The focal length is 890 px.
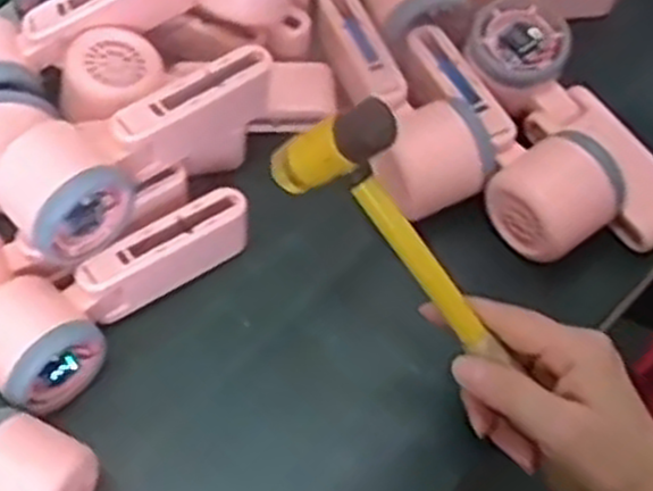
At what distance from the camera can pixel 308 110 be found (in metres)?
0.572

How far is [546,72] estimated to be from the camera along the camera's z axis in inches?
21.29

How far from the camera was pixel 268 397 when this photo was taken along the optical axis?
19.12 inches

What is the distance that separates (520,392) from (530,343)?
0.023 meters

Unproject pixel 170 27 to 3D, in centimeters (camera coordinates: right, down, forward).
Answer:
(-10.0, -13.8, 57.3)

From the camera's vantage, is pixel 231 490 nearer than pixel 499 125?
Yes

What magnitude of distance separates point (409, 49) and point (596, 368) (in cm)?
24.1

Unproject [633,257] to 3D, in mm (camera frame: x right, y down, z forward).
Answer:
(175, 8, 533)

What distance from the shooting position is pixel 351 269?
0.537 meters

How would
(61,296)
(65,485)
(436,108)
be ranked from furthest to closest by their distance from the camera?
(436,108), (61,296), (65,485)

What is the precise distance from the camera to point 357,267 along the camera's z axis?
0.538 m

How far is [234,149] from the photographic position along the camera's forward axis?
54.3cm

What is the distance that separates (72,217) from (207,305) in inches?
3.78

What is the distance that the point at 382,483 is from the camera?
0.462 metres

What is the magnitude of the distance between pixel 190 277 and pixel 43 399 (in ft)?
0.351

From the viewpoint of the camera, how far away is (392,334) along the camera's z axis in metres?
0.519

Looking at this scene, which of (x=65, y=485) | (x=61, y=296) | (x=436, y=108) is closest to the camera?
(x=65, y=485)

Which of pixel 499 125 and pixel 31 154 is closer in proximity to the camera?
pixel 31 154

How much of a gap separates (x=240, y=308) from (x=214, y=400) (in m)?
0.056

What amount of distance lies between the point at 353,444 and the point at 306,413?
31mm

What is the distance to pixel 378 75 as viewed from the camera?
21.49 inches

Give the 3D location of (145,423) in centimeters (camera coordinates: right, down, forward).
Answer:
(-9.7, 9.6, 47.0)

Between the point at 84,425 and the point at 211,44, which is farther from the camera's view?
the point at 211,44
